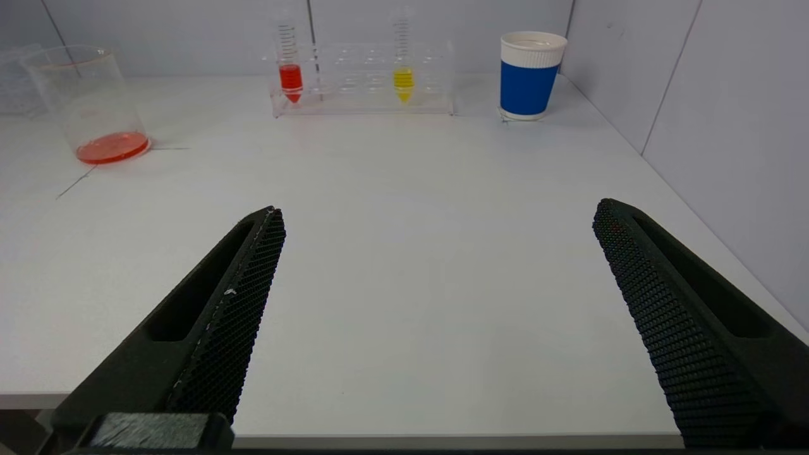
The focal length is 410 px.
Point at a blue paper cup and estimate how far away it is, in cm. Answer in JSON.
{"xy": [532, 49], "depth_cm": 45.5}
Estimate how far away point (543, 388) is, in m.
0.229
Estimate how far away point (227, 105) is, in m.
0.568
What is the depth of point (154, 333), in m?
0.080
